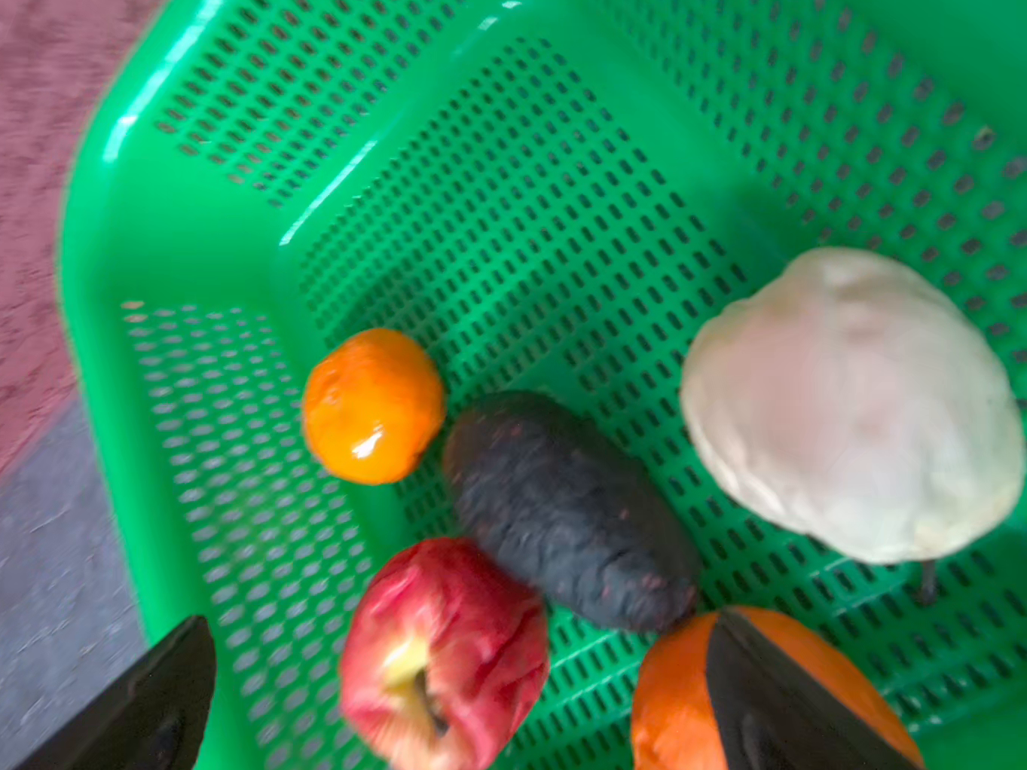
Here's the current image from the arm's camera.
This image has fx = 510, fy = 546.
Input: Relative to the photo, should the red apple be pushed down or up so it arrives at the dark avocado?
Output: Up.
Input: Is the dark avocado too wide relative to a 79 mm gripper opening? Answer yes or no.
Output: No.
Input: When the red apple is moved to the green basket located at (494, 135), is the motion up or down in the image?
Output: Up.
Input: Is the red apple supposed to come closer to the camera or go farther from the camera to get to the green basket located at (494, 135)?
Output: Farther.
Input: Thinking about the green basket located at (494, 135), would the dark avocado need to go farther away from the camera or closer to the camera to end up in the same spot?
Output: Farther.
